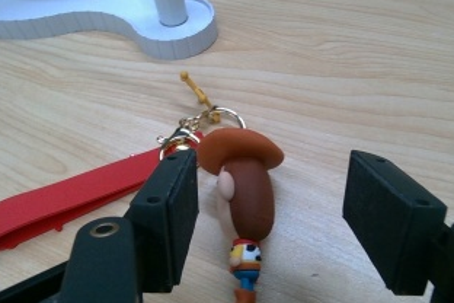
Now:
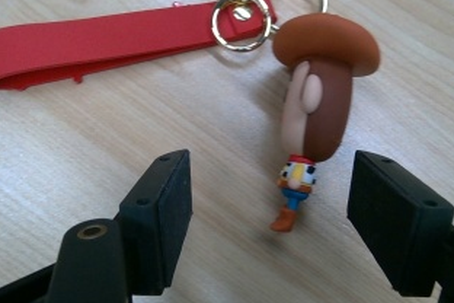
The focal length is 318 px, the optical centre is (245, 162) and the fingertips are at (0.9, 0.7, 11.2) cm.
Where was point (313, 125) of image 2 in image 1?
[237, 209]
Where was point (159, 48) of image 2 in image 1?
[124, 186]
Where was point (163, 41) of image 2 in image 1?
[126, 180]
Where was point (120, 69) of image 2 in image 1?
[92, 212]
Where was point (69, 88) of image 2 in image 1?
[51, 237]
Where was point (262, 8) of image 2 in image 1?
[196, 141]
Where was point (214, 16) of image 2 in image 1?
[161, 155]
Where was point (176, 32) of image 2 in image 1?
[134, 173]
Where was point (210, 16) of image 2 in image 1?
[158, 156]
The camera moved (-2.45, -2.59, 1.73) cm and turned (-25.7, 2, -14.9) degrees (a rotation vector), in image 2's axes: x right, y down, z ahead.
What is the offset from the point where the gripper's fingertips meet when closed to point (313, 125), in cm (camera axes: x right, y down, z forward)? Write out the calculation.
Match in image 1: (237, 209)
Lens distortion: small
With the camera's turn undone = (237, 209) rotated by (25.7, -2, 14.9) degrees = (232, 59)
Disparity in x = 232 - 313 = -81 px
Pixels from centre = 232 - 245 = -13 px
Depth = (focal length * move right - pixels from centre * move ahead) / disparity = (318 * (-2.45) - (-13) * 1.73) / (-81) = (-779.1 - (-22.49)) / (-81) = -756.61 / (-81) = 9.3 cm
Right of the camera = (x - centre x) * depth / focal length = (313 - 245) * 9.3 / 318 = 2.0 cm
Down from the camera = (y - centre y) * depth / focal length = (125 - 162) * 9.3 / 318 = -1.1 cm
From the fingertips = (right, down, depth) - fingertips = (2.0, -1.1, 9.3) - (0.9, 0.7, 11.2) = (1.1, -1.8, -1.9) cm
Between the fingers? no
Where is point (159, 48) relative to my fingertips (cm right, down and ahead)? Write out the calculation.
Match in image 1: (124, 186)
Lens distortion: small
With the camera's turn undone = (124, 186) rotated by (25.7, -2, 14.9) degrees = (116, 0)
Disparity in y = 0 - 48 = -48 px
Pixels from centre = 0 - 162 = -162 px
Depth = (focal length * move down - pixels from centre * move ahead) / disparity = (318 * (-2.59) - (-162) * 1.73) / (-48) = (-823.62 - (-280.26)) / (-48) = -543.36 / (-48) = 11.3 cm
Right of the camera = (x - centre x) * depth / focal length = (159 - 245) * 11.3 / 318 = -3.1 cm
Down from the camera = (y - centre y) * depth / focal length = (48 - 162) * 11.3 / 318 = -4.1 cm
From the fingertips = (right, down, depth) - fingertips = (-3.1, -4.1, 11.3) - (0.9, 0.7, 11.2) = (-4.0, -4.8, 0.1) cm
Between the fingers? no
